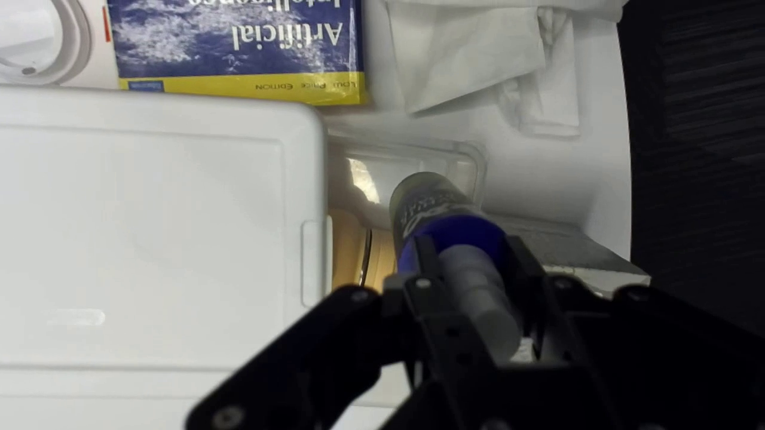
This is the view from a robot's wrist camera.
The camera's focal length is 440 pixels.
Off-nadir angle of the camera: 14°
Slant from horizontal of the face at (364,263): 24°
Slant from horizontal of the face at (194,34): 1°
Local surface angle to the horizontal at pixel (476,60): 37°
